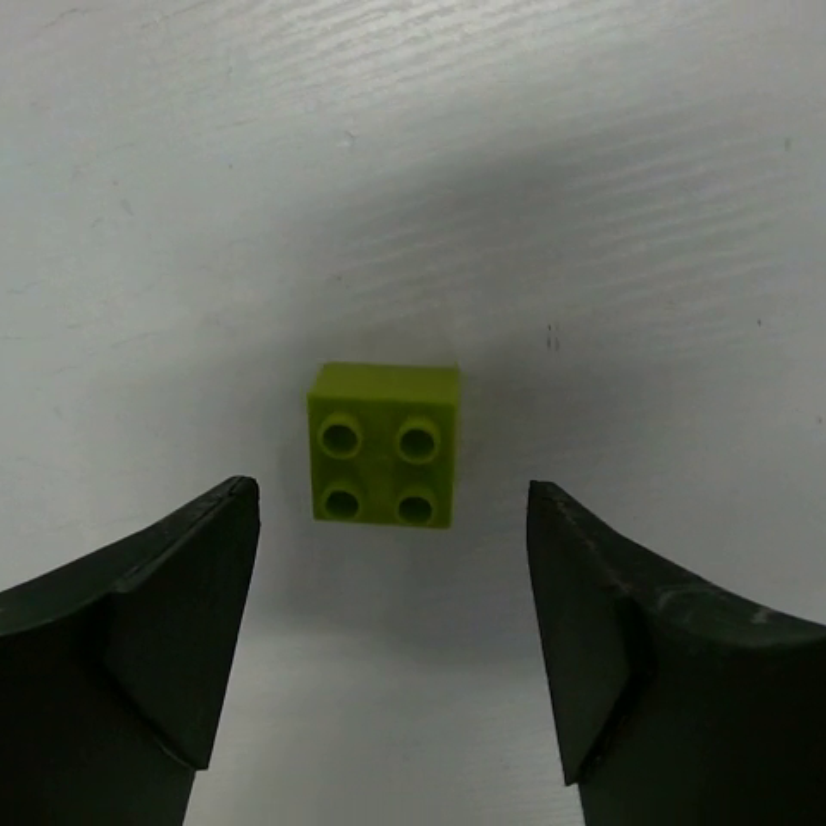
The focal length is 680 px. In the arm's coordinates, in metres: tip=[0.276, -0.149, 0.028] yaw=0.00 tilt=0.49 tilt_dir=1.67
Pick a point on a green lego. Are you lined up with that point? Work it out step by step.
Green lego: at (382, 420)
Spot straight below the gripper: (389, 495)
Offset right in the picture ≈ -0.001 m
Offset up in the picture ≈ 0.019 m
Picture right, in the arm's axes = (cos(yaw), sin(yaw)) = (cos(0.00), sin(0.00)) = (1.000, 0.000)
Picture up, in the arm's axes = (-sin(yaw), cos(yaw)) = (0.000, 1.000)
Move = offset right * picture right + offset up * picture up = -0.001 * (1.000, 0.000) + 0.019 * (0.000, 1.000) = (-0.001, 0.019) m
Goal = tip + move = (0.276, -0.149) + (-0.001, 0.019) = (0.275, -0.130) m
Length of the move = sqrt((-0.001)^2 + 0.019^2) = 0.019 m
Lined up (within 0.02 m)? 0.019 < 0.02, so yes
